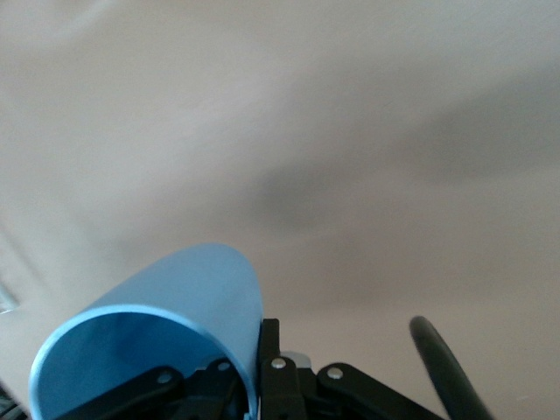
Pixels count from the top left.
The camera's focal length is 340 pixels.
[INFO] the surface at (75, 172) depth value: 48.8 centimeters
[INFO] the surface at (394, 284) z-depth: 39.0 centimeters
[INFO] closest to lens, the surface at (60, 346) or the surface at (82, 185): The surface at (60, 346)
